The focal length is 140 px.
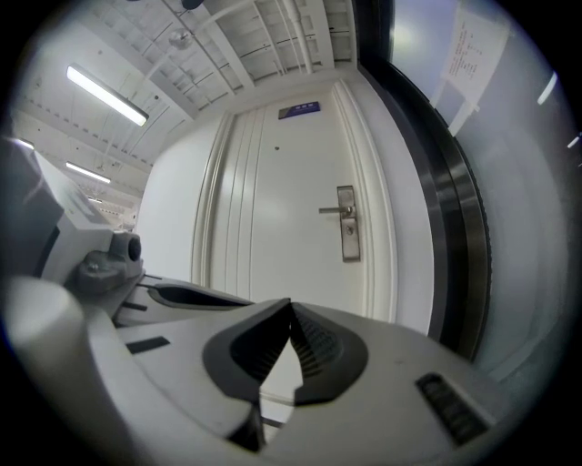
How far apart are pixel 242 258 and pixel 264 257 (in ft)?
0.404

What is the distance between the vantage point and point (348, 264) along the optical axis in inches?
20.79

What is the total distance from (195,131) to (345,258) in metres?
1.758

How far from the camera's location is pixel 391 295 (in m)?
0.422

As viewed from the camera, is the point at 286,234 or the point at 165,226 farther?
the point at 165,226

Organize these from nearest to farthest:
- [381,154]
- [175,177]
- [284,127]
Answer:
[381,154]
[284,127]
[175,177]

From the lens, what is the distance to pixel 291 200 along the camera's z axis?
0.651 meters

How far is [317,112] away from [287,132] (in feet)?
0.862

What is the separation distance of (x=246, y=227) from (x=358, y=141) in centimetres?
72.1

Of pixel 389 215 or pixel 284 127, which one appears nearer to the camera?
pixel 389 215

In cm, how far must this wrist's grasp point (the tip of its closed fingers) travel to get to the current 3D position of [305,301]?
50.5

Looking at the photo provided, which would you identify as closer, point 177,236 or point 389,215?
point 389,215

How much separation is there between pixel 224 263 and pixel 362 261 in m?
0.676

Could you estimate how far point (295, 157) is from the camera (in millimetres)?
698

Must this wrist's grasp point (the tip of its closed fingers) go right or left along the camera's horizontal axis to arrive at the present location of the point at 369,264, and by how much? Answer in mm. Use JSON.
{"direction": "right", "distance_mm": 317}

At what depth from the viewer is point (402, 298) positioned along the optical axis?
41.7cm

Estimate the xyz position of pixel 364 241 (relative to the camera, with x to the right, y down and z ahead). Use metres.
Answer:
(0.296, 0.041, 0.510)

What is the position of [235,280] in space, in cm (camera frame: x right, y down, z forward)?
(-28.4, 25.3, 64.8)

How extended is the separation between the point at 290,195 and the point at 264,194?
146 mm

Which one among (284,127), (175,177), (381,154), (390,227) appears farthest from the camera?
(175,177)

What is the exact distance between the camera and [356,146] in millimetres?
576

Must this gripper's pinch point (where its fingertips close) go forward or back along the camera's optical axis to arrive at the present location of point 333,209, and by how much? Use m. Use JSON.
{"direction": "forward", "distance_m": 0.416}

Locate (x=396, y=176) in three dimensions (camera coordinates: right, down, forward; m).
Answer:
(0.481, -0.253, 0.508)

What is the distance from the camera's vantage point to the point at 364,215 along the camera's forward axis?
523 mm

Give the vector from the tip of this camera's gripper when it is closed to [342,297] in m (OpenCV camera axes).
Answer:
(0.219, 0.217, 0.402)

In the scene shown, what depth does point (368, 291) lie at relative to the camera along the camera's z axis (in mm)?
471

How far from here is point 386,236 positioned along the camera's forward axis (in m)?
0.464
